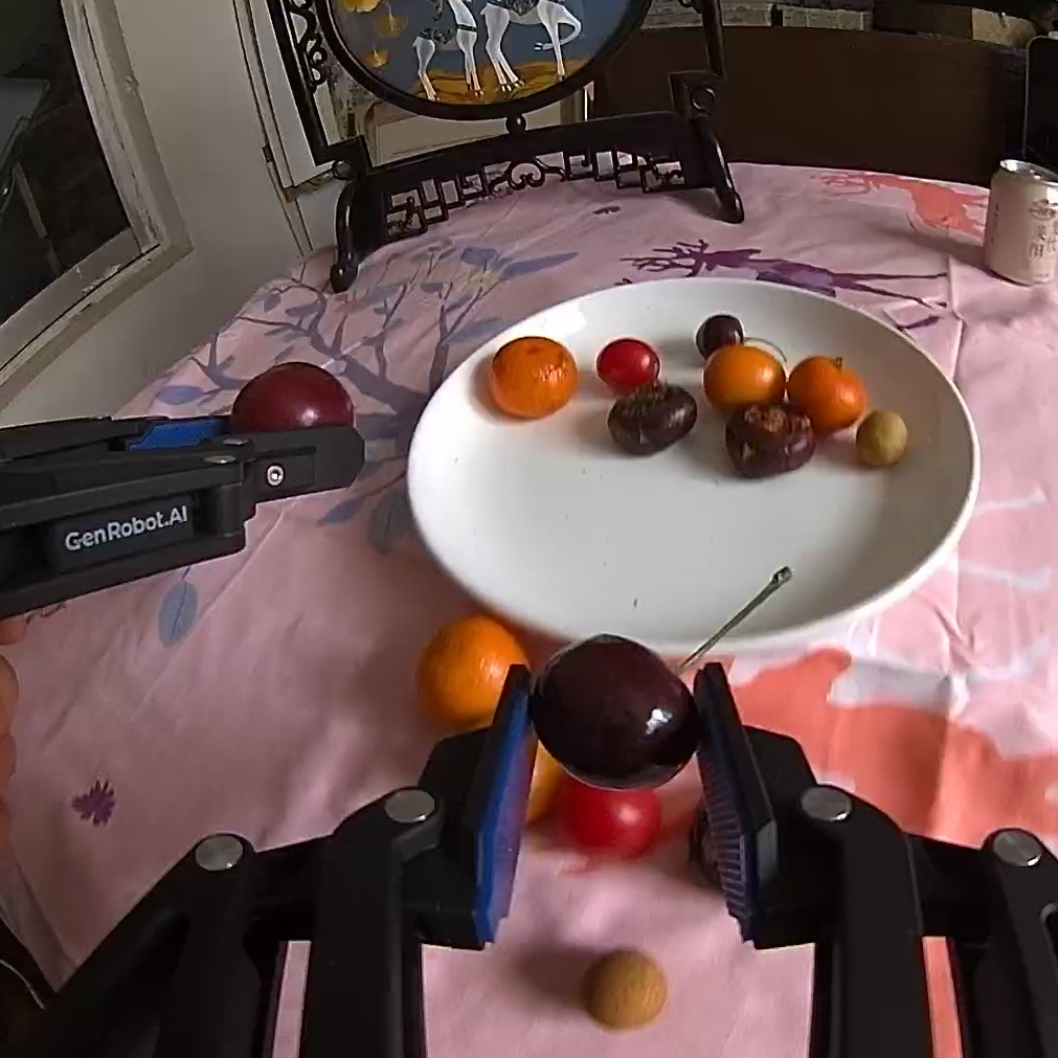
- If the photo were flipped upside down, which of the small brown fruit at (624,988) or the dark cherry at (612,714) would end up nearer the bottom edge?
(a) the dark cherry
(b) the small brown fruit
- a
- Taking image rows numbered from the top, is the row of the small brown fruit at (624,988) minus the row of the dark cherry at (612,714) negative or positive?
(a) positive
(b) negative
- a
